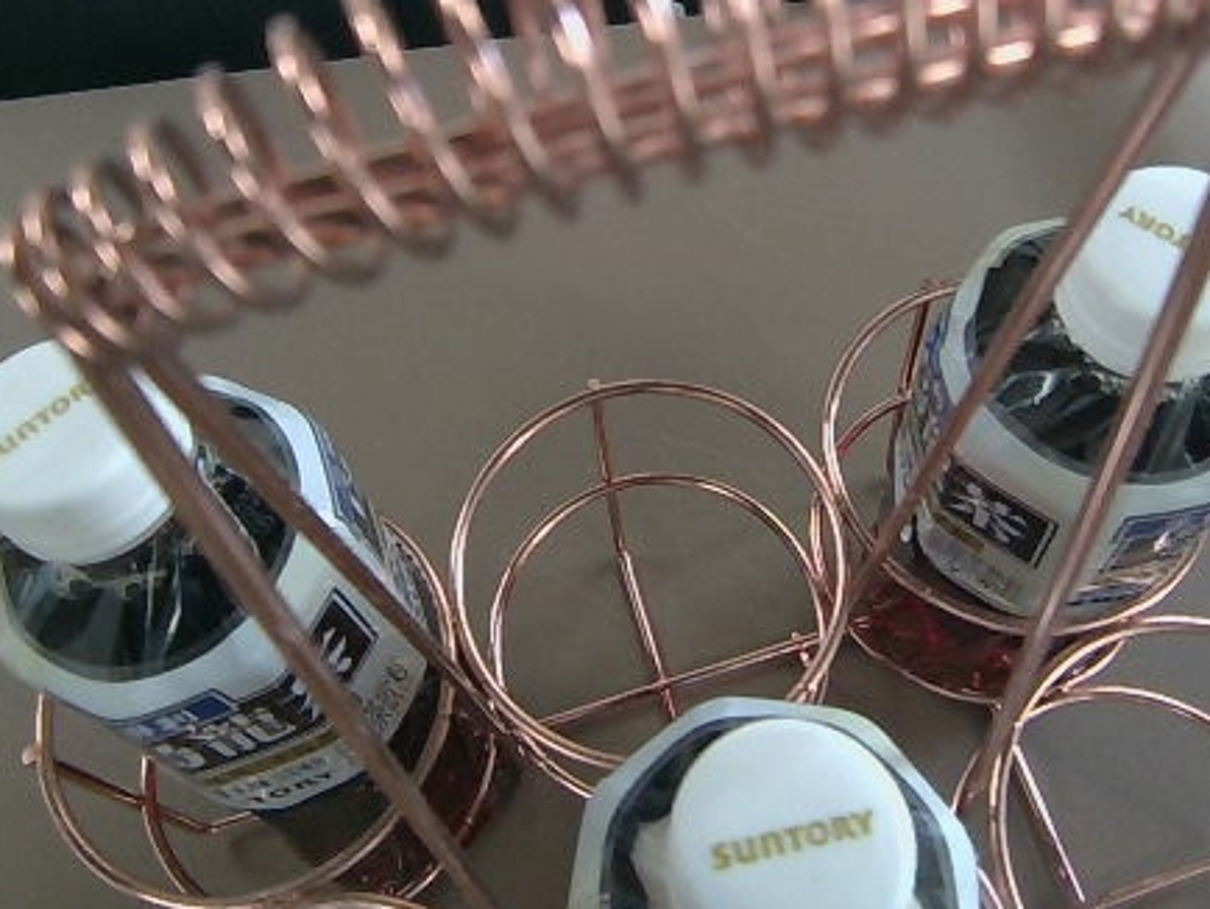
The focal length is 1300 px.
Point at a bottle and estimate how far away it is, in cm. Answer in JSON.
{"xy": [765, 812], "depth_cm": 15.7}
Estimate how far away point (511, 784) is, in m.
0.36
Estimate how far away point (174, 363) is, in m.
0.10
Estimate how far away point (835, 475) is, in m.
0.29
